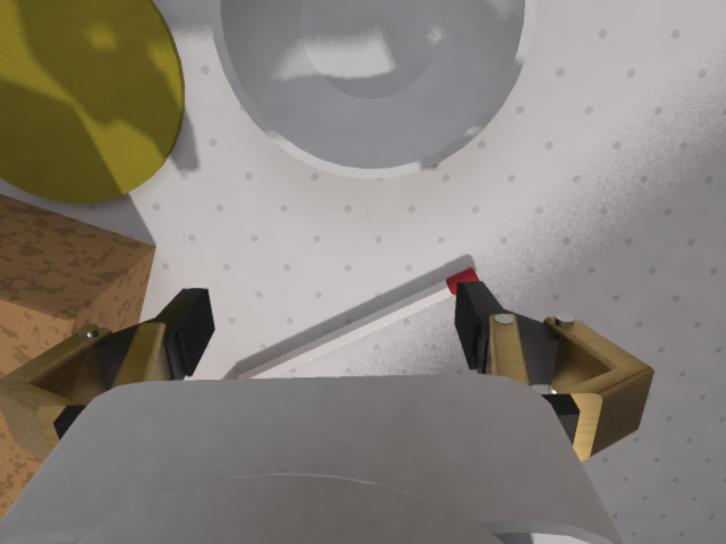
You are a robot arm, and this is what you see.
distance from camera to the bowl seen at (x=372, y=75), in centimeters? 16.4
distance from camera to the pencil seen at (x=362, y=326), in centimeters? 19.7
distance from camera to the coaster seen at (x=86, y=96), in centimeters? 16.7
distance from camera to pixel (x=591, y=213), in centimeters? 18.6
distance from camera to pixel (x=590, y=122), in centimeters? 17.3
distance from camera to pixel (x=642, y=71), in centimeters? 16.7
